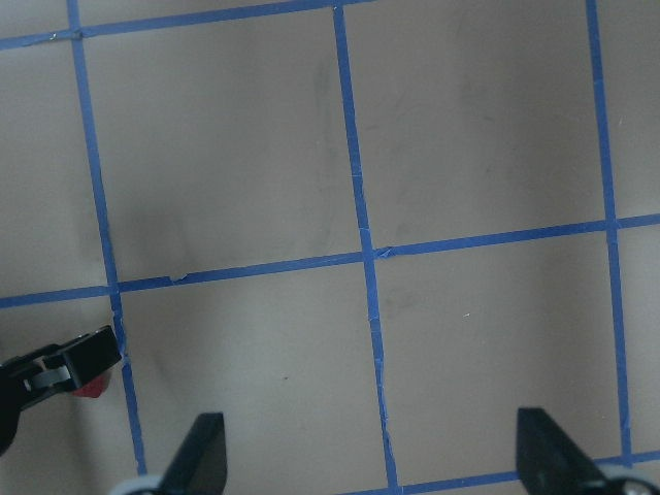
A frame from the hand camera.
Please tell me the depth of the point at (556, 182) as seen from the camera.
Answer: 454 mm.
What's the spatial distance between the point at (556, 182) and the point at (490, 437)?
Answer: 256 mm.
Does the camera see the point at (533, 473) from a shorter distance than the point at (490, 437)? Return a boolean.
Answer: True
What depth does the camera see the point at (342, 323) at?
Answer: 459 mm.
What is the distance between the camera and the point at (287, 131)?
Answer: 447 mm.
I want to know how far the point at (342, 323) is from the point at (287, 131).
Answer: 189 mm.
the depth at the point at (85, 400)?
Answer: 458 mm.
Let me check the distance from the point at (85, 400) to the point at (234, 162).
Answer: 270 mm.
